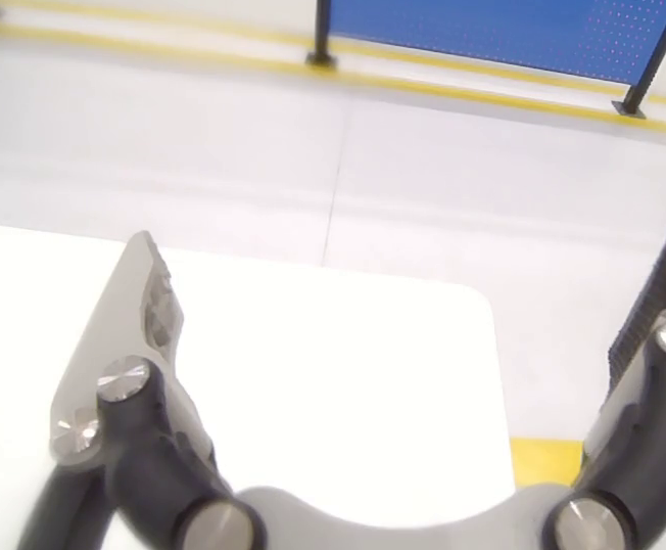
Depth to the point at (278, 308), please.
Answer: Somewhere near 0.47 metres.
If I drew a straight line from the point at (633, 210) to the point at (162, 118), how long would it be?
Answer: I'd say 1.68 metres.
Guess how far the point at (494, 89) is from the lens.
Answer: It's about 2.00 metres away.
